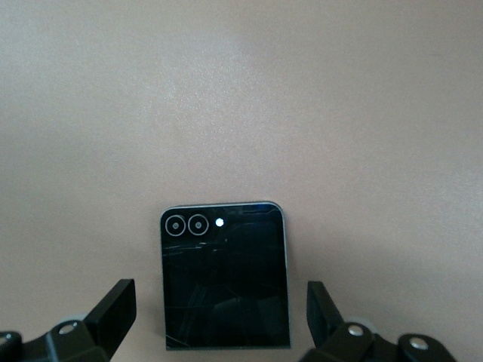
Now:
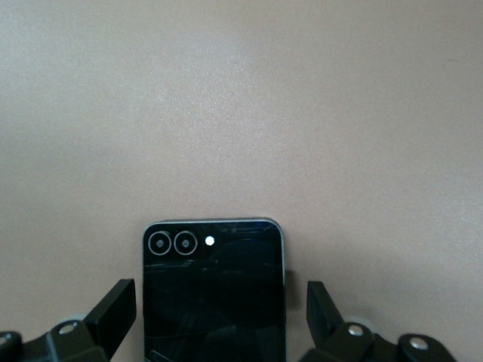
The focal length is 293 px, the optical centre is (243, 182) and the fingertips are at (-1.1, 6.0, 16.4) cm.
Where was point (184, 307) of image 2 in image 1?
[199, 281]
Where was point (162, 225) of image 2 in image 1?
[177, 209]
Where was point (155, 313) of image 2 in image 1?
[173, 286]
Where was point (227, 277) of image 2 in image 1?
[235, 258]
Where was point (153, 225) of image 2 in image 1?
[169, 210]
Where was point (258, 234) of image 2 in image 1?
[262, 216]
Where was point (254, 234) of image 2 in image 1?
[258, 215]
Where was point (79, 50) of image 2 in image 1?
[94, 52]
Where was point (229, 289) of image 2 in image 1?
[238, 265]
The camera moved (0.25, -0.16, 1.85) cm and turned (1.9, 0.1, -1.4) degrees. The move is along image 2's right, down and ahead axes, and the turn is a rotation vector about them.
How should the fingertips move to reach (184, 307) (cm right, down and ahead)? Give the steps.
Match in image 1: (199, 281)
Lens distortion: small
Corrected for the turn = (199, 281) rotated by (-1.9, -0.1, 1.4) degrees = (195, 291)
Parallax in y = 291 − 307 = -16 px
Pixels from centre = 291 − 182 = 109 px
Depth = (focal length × move down − pixels from centre × move ahead) / parallax = (293 × (-0.16) − 109 × 1.85) / (-16) = (-46.88 − 201.65) / (-16) = -248.53 / (-16) = 15.5 cm
Right of the camera = (x − centre x) × depth / focal length = (184 − 243) × 15.5 / 293 = -3.1 cm
Down from the camera = (y − centre y) × depth / focal length = (307 − 182) × 15.5 / 293 = 6.6 cm
Offset = (right, down, depth) − fingertips = (-3.1, 6.6, 15.5) − (-1.1, 6.0, 16.4) = (-2.0, 0.6, -0.9) cm
Is that point where the fingertips would close? maybe
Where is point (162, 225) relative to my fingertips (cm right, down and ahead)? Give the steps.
Match in image 1: (177, 209)
Lens distortion: small
Corrected for the turn = (177, 209) rotated by (-1.9, -0.1, 1.4) degrees = (175, 217)
Parallax in x = 175 − 162 = 13 px
Pixels from centre = 175 − 243 = -68 px
Depth = (focal length × move right − pixels from centre × move ahead) / parallax = (293 × 0.25 − (-68) × 1.85) / 13 = (73.25 − (-125.8)) / 13 = 199.05 / 13 = 15.3 cm
Right of the camera = (x − centre x) × depth / focal length = (162 − 243) × 15.3 / 293 = -4.2 cm
Down from the camera = (y − centre y) × depth / focal length = (225 − 182) × 15.3 / 293 = 2.2 cm
Offset = (right, down, depth) − fingertips = (-4.2, 2.2, 15.3) − (-1.1, 6.0, 16.4) = (-3.1, -3.8, -1.1) cm
Is that point where the fingertips would close? no
